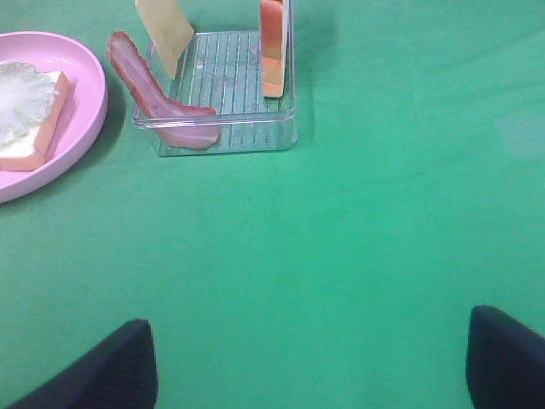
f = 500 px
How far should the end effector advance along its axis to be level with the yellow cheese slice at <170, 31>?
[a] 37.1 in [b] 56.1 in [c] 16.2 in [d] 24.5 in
[c] 16.2 in
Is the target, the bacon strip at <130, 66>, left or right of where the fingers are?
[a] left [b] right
[a] left
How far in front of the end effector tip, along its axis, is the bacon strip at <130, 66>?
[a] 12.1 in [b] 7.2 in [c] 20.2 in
[a] 12.1 in
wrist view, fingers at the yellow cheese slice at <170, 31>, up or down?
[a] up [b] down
[a] up
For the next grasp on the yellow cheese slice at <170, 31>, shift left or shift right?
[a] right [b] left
[b] left
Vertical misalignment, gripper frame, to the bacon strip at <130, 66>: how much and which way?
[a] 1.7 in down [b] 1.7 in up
[b] 1.7 in up
